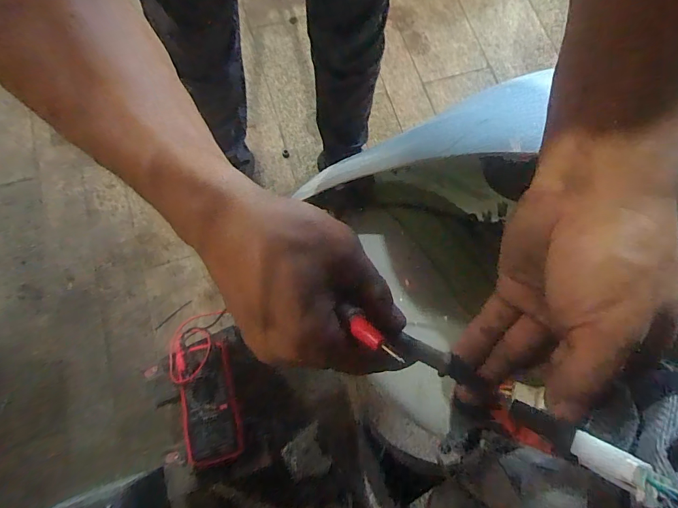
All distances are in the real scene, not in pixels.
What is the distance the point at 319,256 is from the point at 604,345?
0.126 m

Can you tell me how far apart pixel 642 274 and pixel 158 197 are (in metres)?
0.215

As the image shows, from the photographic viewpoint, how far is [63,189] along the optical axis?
2.979 ft

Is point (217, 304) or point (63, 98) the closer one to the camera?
point (63, 98)

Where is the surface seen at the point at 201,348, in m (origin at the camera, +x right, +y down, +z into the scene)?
(-0.229, 0.157, 0.656)

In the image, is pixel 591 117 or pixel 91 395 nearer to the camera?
pixel 591 117

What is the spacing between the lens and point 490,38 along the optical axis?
1.073 m

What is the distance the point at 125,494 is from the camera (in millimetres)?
652

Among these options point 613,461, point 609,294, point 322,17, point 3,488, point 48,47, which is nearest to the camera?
point 613,461

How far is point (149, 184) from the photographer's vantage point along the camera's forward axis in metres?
0.190

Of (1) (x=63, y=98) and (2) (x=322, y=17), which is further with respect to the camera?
(2) (x=322, y=17)

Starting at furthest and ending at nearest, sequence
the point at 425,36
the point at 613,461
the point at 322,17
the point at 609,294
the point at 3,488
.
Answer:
the point at 425,36, the point at 3,488, the point at 322,17, the point at 609,294, the point at 613,461

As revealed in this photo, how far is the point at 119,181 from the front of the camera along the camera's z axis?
0.950 meters

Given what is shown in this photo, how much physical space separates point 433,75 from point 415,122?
147mm

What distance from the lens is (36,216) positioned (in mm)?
879

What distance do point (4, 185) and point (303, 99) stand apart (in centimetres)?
72.1

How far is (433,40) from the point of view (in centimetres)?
106.8

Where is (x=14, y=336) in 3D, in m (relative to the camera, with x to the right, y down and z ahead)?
(-0.735, 0.187, 0.890)

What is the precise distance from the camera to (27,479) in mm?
762

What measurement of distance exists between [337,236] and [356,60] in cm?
55.0

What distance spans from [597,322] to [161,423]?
86.6cm

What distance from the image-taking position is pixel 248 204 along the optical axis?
18.5 centimetres

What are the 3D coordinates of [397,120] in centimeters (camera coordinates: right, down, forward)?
(15.0, -34.2, 100.6)
